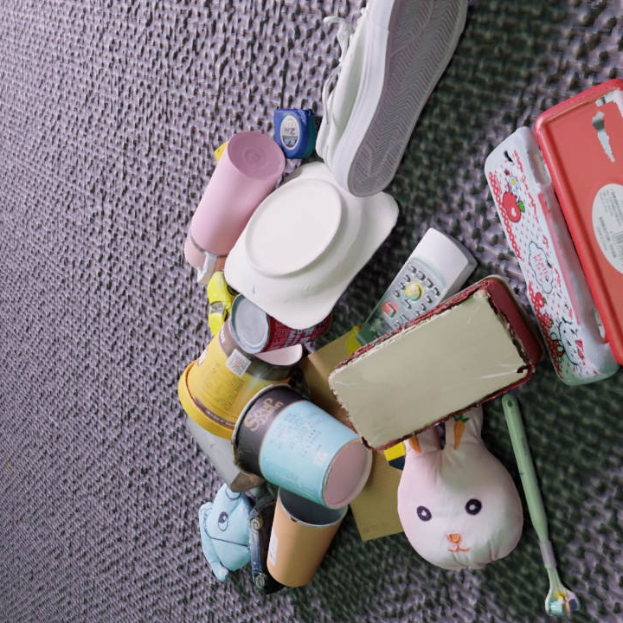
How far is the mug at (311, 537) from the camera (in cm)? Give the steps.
Opposite edges: (311, 501), (287, 586)
Physical span ≈ 10.0 cm
Span in pixels = √((311 − 287)² + (586 − 501)²) = 88 px
Focal length ≈ 790 px
Depth = focal length × physical span / span in pixels = 790 × 10.0 / 88 = 89.8 cm
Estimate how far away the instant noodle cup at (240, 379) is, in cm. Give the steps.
Opposite edges: (300, 346), (222, 438)
Physical span ≈ 13.9 cm
Span in pixels = √((300 − 222)² + (438 − 346)²) = 121 px
Depth = focal length × physical span / span in pixels = 790 × 13.9 / 121 = 90.8 cm
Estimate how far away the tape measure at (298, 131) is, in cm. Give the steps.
Opposite edges: (295, 108), (295, 159)
Physical span ≈ 5.3 cm
Span in pixels = 159 − 108 = 51 px
Depth = focal length × physical span / span in pixels = 790 × 5.3 / 51 = 82.1 cm
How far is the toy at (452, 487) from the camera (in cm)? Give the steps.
Opposite edges: (425, 430), (484, 565)
Physical span ≈ 13.5 cm
Span in pixels = √((484 − 425)² + (565 − 430)²) = 147 px
Depth = focal length × physical span / span in pixels = 790 × 13.5 / 147 = 72.6 cm
